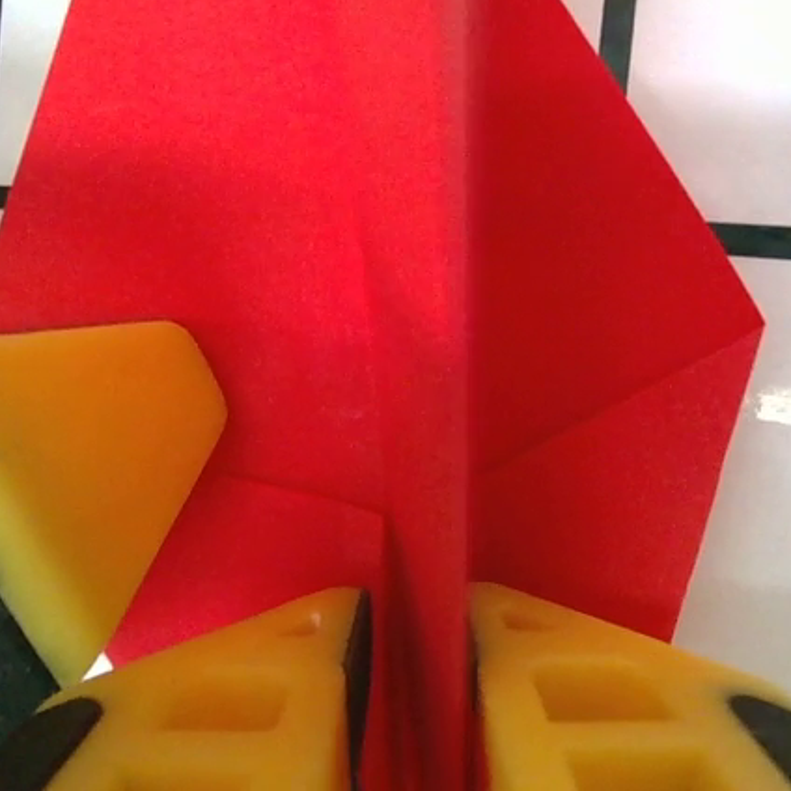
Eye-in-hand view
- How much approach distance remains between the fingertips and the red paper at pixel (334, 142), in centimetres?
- roughly 3.5 centimetres
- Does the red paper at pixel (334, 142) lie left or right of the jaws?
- left
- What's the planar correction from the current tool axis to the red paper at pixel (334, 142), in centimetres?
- 1.0 centimetres to the left and 5.3 centimetres up
